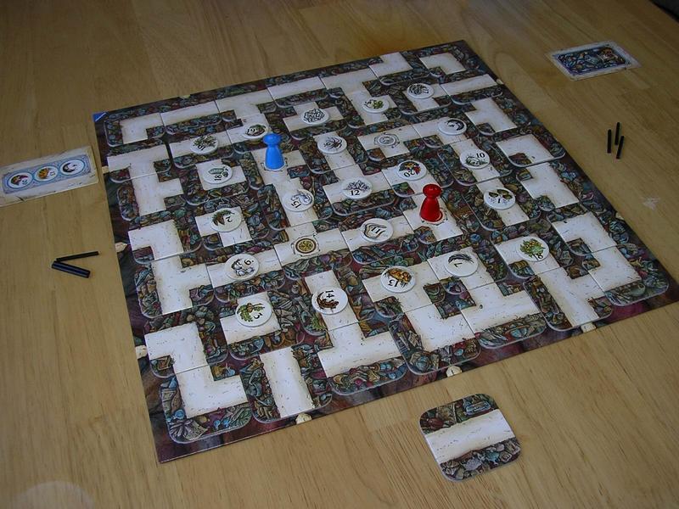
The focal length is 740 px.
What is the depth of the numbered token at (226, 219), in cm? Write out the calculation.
Endpoints: (210, 219), (242, 219)
Real size ≈ 2.4 cm
Apparent size = 242 − 210 = 32 px
Depth = focal length × real size / apparent size = 740 × 2.4 / 32 = 55.5 cm
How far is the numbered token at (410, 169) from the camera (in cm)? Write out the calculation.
Endpoints: (396, 170), (427, 170)
Real size ≈ 2.4 cm
Apparent size = 427 − 396 = 31 px
Depth = focal length × real size / apparent size = 740 × 2.4 / 31 = 57.3 cm
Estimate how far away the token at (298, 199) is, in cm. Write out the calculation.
Endpoints: (282, 200), (314, 200)
Real size ≈ 2.5 cm
Apparent size = 314 − 282 = 32 px
Depth = focal length × real size / apparent size = 740 × 2.5 / 32 = 57.8 cm
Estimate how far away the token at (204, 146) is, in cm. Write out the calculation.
Endpoints: (190, 148), (218, 141)
Real size ≈ 2.4 cm
Apparent size = √((218 − 190)² + (148 − 141)²) = 29 px
Depth = focal length × real size / apparent size = 740 × 2.4 / 29 = 61.2 cm
